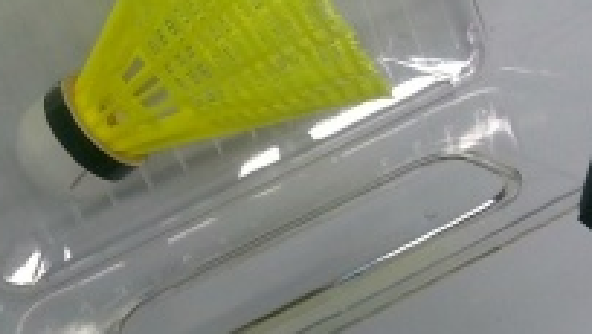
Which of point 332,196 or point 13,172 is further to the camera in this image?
point 332,196

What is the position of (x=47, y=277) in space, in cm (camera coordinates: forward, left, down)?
(16.9, 6.8, 3.0)

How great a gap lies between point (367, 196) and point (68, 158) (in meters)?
0.090

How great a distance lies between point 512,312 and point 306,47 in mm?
135

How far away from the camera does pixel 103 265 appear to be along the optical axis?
17.2 centimetres

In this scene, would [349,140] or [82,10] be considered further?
[349,140]

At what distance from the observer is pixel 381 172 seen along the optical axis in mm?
187

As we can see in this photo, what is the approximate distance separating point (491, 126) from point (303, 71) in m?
0.091

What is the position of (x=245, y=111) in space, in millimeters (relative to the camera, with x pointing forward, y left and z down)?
(127, 11, -11)

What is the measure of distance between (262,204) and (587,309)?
0.394 ft

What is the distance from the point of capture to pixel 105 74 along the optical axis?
0.128 m

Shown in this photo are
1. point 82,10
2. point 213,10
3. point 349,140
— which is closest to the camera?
point 213,10

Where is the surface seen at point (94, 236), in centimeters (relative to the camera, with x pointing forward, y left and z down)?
(16.9, 5.6, 1.9)

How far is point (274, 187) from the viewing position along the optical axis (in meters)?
0.179

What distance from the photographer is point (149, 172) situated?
0.168 metres

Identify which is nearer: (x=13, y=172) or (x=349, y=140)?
(x=13, y=172)

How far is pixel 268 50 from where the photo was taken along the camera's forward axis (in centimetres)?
12.1

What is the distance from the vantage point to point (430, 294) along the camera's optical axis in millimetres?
202

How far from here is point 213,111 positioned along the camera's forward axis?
5.04 inches

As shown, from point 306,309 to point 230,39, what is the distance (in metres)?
0.100

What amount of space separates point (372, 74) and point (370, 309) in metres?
0.099

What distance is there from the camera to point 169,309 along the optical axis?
0.181 meters

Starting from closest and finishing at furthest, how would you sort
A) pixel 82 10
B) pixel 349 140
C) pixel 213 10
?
pixel 213 10 → pixel 82 10 → pixel 349 140
